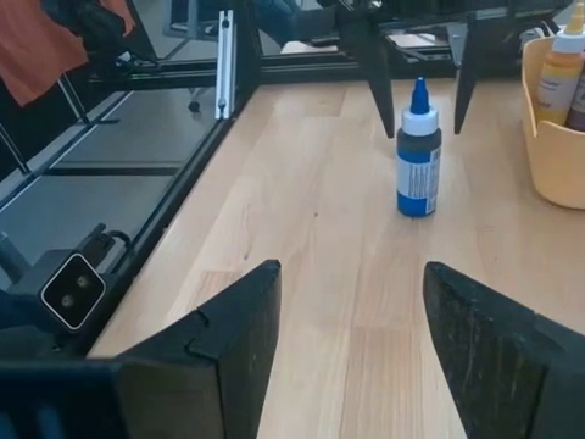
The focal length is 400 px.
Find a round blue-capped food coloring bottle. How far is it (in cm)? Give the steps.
Position in the image: (418, 148)
Edges: (414, 216), (422, 79)
Size in the image = √((422 − 414)² + (216 − 79)²) = 137 px
Physical size ≈ 11.3 cm
Depth = focal length × physical size ÷ size in the image = 400 × 11.3 ÷ 137 = 33.0 cm
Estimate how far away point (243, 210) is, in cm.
38.3
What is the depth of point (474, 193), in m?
0.362
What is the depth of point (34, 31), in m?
2.113
